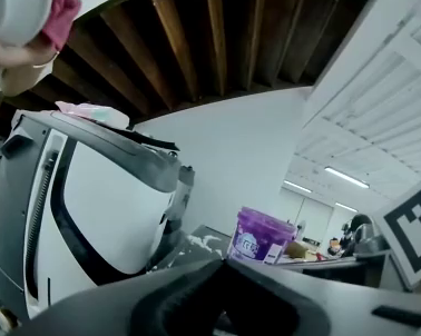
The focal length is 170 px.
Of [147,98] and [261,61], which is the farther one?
[147,98]

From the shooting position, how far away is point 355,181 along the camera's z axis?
3.254 m

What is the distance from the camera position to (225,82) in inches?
61.79

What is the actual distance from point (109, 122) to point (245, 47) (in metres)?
1.139

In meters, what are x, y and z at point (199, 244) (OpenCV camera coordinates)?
(-0.034, 0.233, 0.484)

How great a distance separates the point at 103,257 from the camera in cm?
39.7

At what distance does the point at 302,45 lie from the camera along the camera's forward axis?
1142 millimetres

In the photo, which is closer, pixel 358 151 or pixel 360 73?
pixel 360 73

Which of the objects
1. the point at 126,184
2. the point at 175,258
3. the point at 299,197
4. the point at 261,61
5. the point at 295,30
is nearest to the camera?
the point at 175,258

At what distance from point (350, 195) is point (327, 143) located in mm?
2534

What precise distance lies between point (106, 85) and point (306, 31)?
1671 millimetres

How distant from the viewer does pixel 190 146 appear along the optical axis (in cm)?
174.0

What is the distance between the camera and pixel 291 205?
13.158 feet

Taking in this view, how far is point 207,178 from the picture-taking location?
1697 mm

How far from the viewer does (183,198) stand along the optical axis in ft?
4.239

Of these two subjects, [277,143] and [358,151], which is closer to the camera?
[277,143]

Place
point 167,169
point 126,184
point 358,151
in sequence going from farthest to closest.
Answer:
point 358,151
point 167,169
point 126,184

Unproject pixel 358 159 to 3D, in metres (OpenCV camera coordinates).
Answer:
(2.964, -0.208, 2.674)

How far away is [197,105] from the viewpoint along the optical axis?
1746 millimetres

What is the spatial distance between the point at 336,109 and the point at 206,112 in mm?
1788

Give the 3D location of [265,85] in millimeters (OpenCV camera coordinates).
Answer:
(586, -909, 1678)

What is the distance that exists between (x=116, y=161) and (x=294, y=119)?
1.808 m

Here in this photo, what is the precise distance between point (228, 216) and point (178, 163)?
1.143 metres
